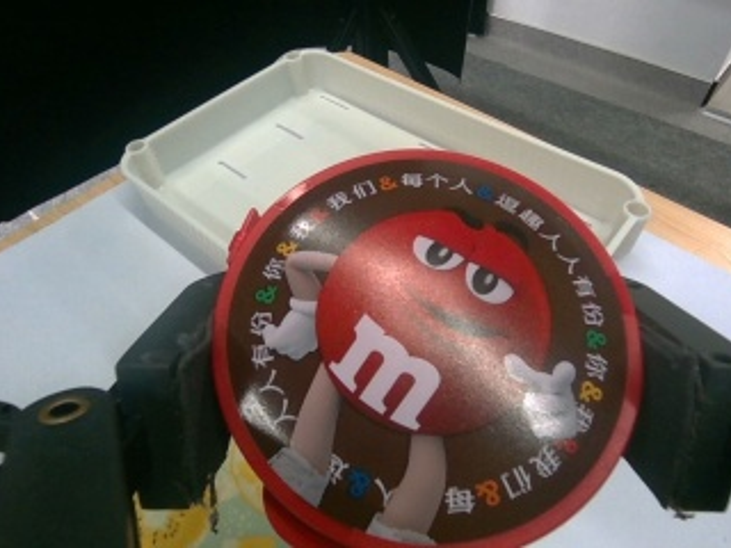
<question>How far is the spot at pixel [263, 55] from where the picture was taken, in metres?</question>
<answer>It's 0.913 meters away.</answer>
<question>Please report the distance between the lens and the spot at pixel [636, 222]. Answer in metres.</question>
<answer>0.290 meters, roughly.</answer>
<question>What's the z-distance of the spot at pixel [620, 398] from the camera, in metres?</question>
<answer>0.073 meters.</answer>
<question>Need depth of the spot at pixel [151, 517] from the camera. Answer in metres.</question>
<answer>Roughly 0.204 meters from the viewpoint.</answer>
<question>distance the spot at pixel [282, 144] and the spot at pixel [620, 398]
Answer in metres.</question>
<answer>It's about 0.380 meters.</answer>
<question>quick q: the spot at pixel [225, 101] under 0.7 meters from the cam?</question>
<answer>Yep</answer>
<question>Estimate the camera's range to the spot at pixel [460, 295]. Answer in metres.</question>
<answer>It's about 0.080 meters away.</answer>
